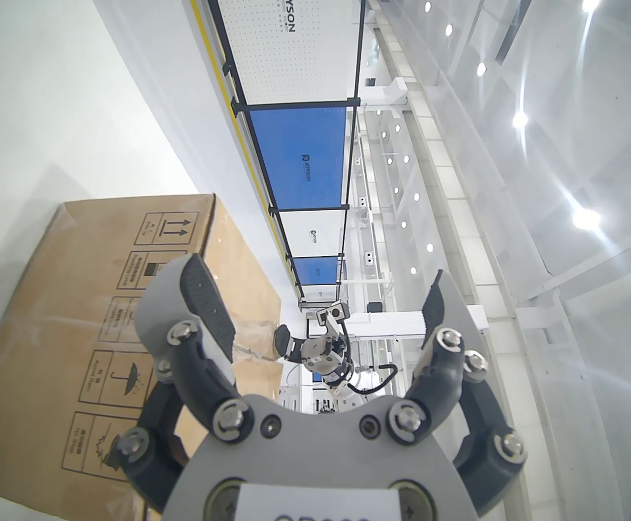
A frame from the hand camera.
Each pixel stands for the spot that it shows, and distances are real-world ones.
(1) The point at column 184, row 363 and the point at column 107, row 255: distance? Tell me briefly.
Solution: It comes to 0.18 meters.
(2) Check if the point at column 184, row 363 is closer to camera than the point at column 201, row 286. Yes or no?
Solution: Yes.
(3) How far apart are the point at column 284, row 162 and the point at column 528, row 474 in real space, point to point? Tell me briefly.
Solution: Roughly 6.59 meters in a straight line.
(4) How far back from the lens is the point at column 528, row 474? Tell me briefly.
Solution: 3.71 meters from the camera.
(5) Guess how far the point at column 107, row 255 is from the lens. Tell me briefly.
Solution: Close to 0.19 meters.
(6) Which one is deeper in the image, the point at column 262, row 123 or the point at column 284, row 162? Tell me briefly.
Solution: The farther one is the point at column 284, row 162.
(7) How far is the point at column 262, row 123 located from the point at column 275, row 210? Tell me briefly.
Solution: Close to 1.24 meters.
